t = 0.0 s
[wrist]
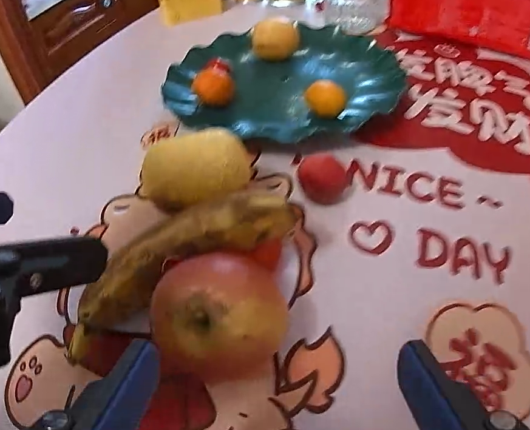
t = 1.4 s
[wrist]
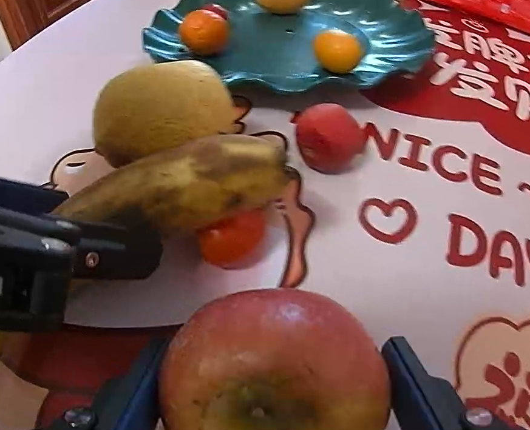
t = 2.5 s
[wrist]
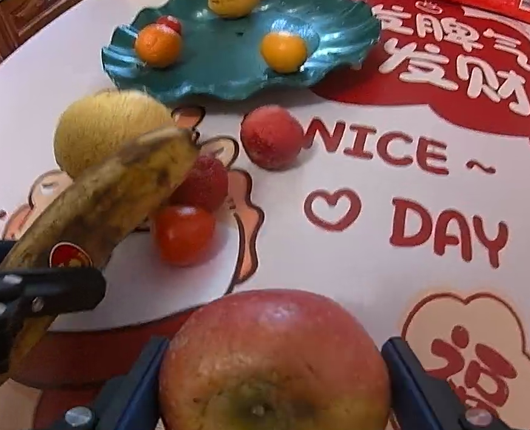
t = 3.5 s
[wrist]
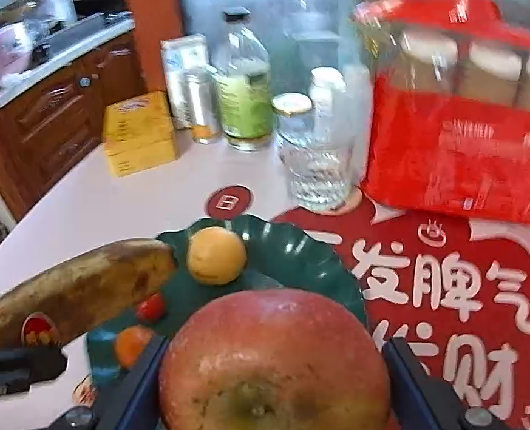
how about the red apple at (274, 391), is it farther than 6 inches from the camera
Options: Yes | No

No

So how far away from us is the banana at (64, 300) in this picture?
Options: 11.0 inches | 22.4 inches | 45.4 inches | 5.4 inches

5.4 inches

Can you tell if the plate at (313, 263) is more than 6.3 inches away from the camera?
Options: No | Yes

Yes

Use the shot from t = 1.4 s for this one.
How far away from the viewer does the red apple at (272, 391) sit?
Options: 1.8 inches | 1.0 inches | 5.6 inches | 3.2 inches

3.2 inches

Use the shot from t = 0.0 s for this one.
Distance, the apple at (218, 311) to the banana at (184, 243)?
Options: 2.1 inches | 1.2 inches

2.1 inches

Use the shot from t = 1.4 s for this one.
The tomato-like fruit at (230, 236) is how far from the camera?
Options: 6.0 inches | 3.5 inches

6.0 inches

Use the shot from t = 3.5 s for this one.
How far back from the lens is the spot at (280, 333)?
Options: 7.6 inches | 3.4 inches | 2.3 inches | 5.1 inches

3.4 inches

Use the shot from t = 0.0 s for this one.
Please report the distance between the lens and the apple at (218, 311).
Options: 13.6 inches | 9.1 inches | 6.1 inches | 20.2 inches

6.1 inches

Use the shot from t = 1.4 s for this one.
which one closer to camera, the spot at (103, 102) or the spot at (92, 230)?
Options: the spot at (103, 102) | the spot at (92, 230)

the spot at (92, 230)

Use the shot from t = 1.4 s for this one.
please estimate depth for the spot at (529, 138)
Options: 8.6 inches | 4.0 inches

8.6 inches

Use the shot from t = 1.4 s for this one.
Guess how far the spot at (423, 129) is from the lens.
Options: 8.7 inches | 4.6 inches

8.7 inches

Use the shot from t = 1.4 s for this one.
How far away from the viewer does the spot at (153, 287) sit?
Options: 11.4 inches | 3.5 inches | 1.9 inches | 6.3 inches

6.3 inches

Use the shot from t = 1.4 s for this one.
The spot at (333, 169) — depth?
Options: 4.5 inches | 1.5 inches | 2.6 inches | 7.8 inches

7.8 inches

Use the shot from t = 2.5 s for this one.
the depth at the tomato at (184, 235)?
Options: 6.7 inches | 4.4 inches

6.7 inches

